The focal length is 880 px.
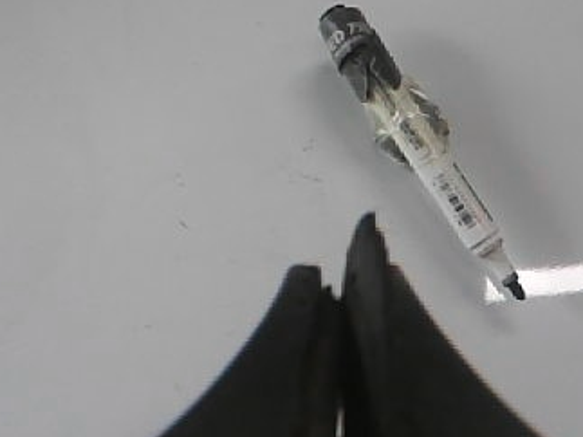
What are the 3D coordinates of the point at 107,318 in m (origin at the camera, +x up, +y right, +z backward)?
(-0.041, -0.076, -0.381)

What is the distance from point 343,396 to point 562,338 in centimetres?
25.7

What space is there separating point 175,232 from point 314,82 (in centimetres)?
8.7

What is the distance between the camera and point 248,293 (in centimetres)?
37.2

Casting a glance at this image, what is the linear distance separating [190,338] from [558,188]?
0.534ft

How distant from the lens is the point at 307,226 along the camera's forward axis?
37.2 cm

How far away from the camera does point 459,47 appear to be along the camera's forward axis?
14.70 inches

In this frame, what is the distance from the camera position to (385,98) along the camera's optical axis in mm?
349

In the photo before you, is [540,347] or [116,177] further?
[116,177]

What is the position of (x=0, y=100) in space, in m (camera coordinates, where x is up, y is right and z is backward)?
(0.054, -0.130, -0.405)

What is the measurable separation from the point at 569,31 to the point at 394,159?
0.093m

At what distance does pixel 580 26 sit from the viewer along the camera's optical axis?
0.366 m

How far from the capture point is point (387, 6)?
0.382 meters

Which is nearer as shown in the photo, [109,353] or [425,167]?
[425,167]

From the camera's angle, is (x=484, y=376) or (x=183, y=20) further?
(x=183, y=20)

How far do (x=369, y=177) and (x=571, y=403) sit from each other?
118 millimetres

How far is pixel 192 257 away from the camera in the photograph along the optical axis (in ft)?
1.242

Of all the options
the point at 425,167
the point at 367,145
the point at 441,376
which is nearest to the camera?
the point at 441,376

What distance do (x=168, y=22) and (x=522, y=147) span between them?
0.167m

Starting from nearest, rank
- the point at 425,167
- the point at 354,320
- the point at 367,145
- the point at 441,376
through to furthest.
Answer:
the point at 441,376
the point at 354,320
the point at 425,167
the point at 367,145

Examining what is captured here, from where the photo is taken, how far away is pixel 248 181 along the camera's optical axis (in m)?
0.380

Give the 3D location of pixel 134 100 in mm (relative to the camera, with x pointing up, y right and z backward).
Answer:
(53, -70, -394)

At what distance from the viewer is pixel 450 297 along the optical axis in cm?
35.8
